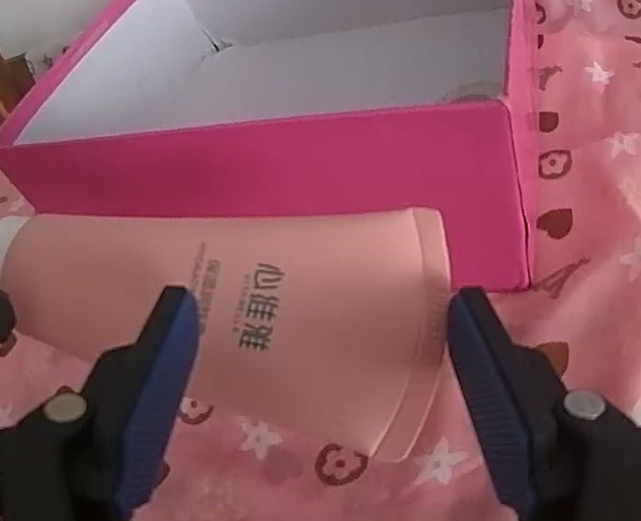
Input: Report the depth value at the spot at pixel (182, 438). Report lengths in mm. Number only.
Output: 242
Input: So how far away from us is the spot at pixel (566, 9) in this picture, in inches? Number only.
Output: 13.1
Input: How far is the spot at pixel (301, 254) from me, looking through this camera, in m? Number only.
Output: 0.137
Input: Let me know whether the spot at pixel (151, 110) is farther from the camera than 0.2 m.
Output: yes
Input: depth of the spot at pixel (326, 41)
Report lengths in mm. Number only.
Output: 416
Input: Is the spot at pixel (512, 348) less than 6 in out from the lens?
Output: yes
